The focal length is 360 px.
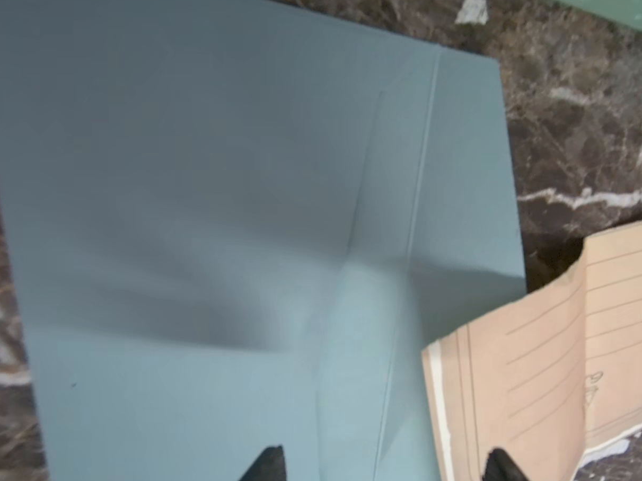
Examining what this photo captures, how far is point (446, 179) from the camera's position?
4.58 inches

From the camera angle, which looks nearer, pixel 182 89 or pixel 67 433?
pixel 182 89

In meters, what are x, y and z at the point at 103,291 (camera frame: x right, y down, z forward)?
(-0.060, 0.014, 0.113)

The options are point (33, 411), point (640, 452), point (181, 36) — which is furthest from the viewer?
point (640, 452)

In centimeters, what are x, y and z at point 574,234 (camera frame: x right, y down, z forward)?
(10.2, -0.3, 12.8)

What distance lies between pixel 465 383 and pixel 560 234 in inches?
2.65

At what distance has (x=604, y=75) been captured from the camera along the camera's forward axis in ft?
0.369

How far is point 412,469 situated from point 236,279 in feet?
0.372

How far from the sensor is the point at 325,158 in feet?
0.359

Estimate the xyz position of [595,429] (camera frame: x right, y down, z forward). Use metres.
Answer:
(0.143, 0.093, 0.158)

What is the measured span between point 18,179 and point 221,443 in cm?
9.5

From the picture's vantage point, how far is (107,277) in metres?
0.112

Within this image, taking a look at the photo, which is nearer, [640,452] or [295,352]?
[295,352]

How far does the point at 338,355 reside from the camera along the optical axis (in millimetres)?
128

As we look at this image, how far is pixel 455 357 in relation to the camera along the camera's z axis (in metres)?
0.116

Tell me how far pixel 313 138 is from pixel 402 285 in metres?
0.055

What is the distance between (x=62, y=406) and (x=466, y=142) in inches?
5.85

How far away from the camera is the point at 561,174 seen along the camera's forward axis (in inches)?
4.75

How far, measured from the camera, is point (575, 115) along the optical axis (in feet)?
0.377

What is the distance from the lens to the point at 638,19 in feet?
0.339

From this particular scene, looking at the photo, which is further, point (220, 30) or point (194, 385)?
point (194, 385)

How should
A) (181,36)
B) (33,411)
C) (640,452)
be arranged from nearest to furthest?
(181,36) → (33,411) → (640,452)

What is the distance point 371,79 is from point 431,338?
0.292ft
